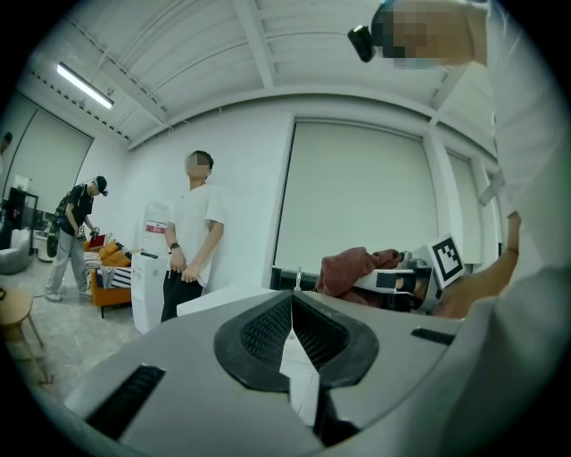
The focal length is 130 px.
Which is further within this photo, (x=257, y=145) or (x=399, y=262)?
(x=257, y=145)

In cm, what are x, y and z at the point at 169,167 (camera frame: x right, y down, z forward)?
(-152.0, -77.4, 130.8)

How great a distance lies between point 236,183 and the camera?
3.525 ft

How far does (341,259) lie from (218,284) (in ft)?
3.516

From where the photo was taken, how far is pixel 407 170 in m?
1.032

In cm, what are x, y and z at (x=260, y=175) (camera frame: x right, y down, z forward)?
(-22.1, -43.1, 105.7)

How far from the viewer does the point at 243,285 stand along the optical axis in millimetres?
918

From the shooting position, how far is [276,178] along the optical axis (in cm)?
103.3

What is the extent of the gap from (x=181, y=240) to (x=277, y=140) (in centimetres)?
113.4

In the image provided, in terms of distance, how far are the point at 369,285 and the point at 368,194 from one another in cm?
114.6

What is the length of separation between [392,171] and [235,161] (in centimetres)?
148.8

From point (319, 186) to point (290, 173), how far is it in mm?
301

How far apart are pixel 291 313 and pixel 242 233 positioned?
954mm

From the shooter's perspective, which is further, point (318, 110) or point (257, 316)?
point (318, 110)

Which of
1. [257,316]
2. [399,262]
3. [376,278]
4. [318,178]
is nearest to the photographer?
[257,316]

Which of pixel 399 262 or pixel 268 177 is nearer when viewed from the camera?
pixel 399 262

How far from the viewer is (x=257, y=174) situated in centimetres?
106.2

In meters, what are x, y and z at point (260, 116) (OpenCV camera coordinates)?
(-0.290, -1.203, 1.198)

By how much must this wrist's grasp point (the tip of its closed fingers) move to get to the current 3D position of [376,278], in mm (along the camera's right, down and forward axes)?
(112, 16, 46)

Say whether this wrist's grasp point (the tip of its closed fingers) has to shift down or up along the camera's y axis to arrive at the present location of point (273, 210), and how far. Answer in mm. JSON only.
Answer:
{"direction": "up", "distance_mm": 186}

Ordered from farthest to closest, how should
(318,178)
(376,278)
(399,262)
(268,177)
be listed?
(318,178) > (268,177) > (399,262) > (376,278)

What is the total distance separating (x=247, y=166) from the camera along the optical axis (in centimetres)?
109.3

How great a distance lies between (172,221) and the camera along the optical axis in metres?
0.839

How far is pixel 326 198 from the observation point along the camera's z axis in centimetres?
111.6

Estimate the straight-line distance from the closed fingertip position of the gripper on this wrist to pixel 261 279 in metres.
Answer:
0.887

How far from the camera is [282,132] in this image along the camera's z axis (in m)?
1.115

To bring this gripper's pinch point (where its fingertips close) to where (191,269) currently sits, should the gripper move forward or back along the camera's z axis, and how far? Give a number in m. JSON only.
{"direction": "forward", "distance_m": 0.588}
